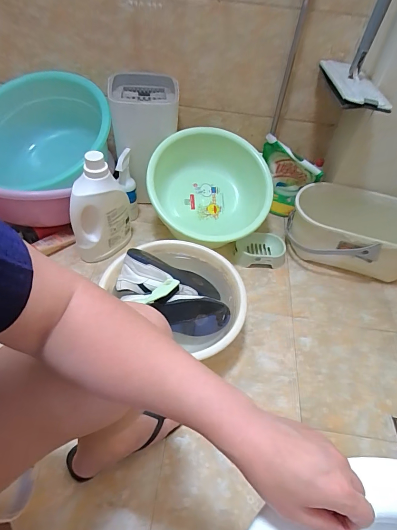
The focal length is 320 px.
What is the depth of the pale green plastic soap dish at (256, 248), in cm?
104.6
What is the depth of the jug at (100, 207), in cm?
92.6
